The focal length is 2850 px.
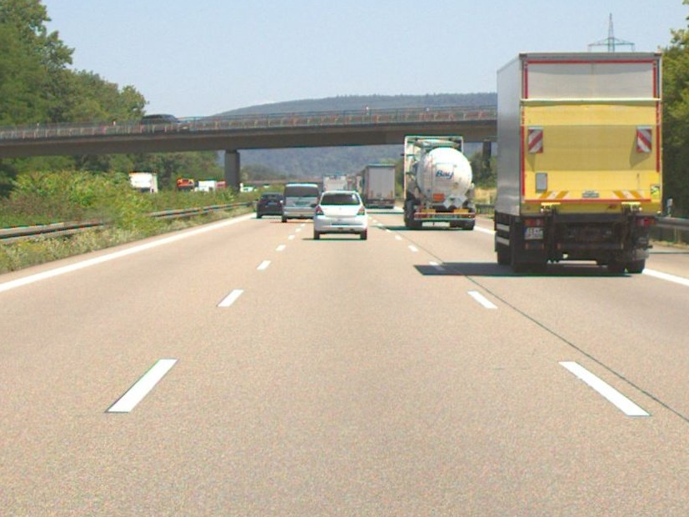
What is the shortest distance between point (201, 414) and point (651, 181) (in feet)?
103

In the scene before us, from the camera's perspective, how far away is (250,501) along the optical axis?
13.9 m

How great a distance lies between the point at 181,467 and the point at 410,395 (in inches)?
218

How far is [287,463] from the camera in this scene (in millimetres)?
15702

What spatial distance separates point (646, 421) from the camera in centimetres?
1873

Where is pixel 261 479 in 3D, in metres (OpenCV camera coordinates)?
(-0.43, 1.14, 14.91)

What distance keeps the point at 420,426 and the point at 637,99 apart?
105 ft

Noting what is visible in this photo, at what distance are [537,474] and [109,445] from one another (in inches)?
113

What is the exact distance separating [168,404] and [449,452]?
3840 mm

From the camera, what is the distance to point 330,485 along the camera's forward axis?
575 inches

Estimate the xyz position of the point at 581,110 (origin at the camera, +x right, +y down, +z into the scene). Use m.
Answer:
(4.15, -2.57, 49.79)

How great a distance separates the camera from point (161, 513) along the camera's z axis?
525 inches

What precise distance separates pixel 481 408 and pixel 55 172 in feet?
200

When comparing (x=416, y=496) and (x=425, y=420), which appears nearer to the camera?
(x=416, y=496)

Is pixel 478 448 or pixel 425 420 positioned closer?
pixel 478 448

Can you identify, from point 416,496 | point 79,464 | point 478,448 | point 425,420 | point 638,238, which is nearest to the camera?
point 416,496

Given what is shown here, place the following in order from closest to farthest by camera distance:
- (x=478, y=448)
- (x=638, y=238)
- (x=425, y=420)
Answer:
(x=478, y=448), (x=425, y=420), (x=638, y=238)

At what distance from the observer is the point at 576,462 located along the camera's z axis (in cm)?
1586

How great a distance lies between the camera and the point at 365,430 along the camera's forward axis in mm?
17787

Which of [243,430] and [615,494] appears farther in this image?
[243,430]

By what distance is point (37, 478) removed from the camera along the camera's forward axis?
14.8 metres

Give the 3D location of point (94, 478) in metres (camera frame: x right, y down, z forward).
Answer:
(-1.30, 1.14, 14.90)

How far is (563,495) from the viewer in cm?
1417
